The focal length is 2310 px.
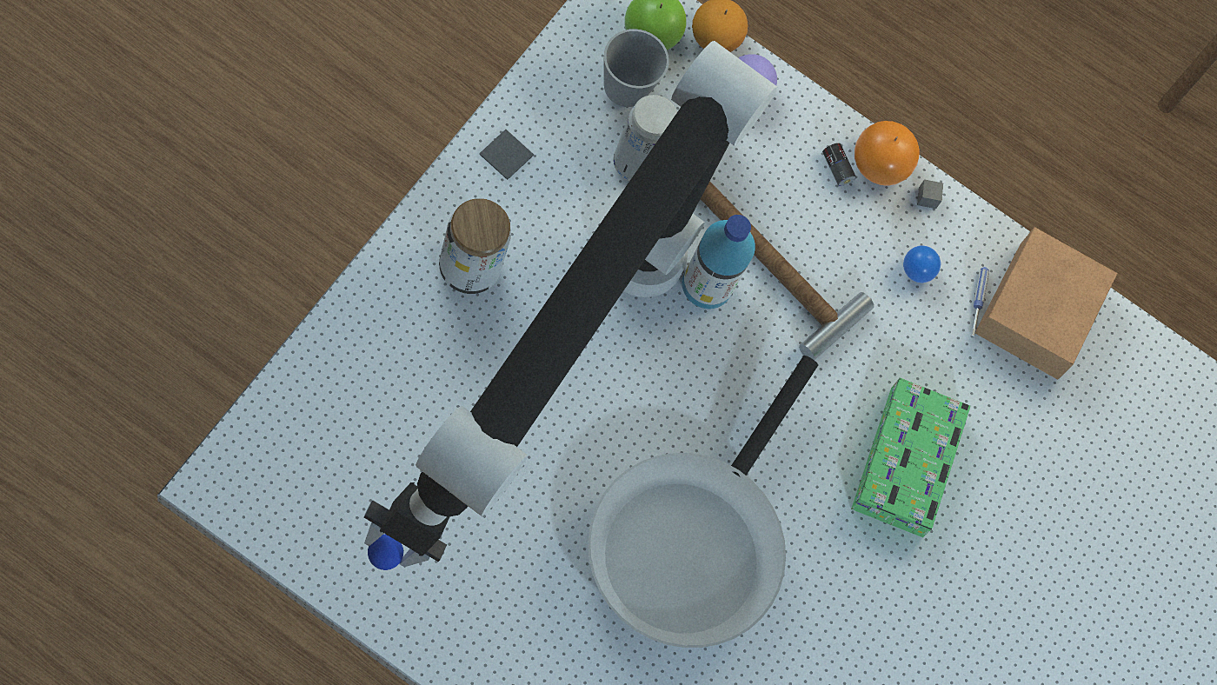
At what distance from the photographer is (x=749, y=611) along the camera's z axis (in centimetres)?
275.5

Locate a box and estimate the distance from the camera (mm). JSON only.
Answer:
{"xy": [911, 457], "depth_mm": 2837}

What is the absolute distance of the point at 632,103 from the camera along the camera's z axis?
297.4cm

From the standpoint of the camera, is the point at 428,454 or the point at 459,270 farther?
the point at 459,270

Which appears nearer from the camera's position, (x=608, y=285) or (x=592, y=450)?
(x=608, y=285)

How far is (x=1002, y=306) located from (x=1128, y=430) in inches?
9.12

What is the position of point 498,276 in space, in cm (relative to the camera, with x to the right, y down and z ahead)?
(-13.7, -8.1, 286.5)

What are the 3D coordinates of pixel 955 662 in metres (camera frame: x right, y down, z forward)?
(0.421, 0.388, 2.798)

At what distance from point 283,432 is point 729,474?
53.9 centimetres

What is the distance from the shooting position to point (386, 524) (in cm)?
248.3

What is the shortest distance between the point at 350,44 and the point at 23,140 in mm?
556

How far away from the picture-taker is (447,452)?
2.358 m

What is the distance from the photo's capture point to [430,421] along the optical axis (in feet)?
9.182

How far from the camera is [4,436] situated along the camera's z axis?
352.2 centimetres

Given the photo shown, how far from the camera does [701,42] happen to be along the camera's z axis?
3.001m

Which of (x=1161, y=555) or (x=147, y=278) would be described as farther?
(x=147, y=278)

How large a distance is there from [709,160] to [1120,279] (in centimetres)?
161.4

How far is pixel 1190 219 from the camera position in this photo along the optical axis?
398.4 centimetres
